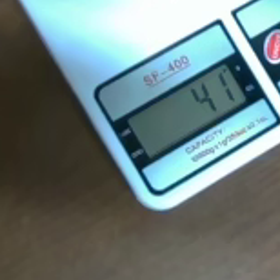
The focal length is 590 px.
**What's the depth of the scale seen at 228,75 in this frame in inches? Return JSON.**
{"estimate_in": 10.6}

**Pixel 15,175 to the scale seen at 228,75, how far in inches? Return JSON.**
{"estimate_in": 4.3}

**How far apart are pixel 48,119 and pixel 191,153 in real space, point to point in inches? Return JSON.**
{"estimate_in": 2.8}

